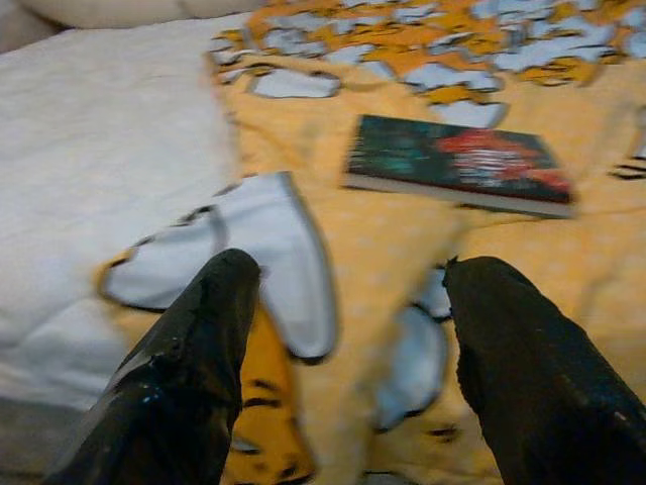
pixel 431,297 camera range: 300 mm
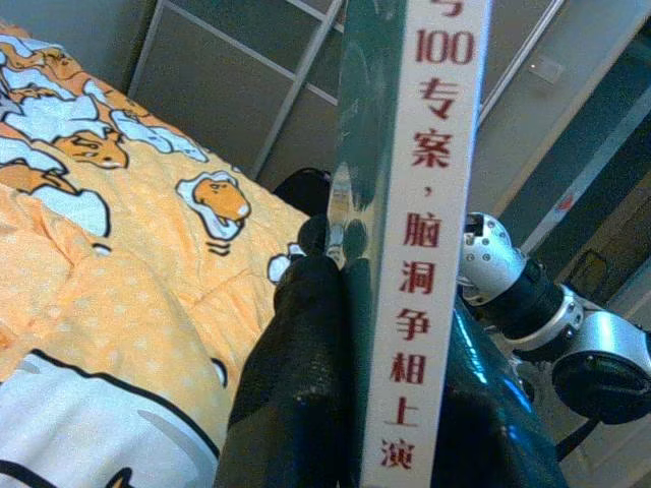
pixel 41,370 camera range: 282 mm
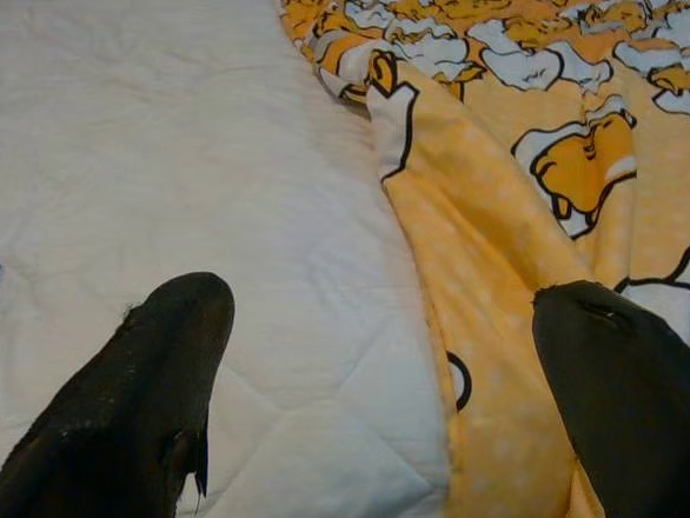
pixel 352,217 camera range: 434 mm
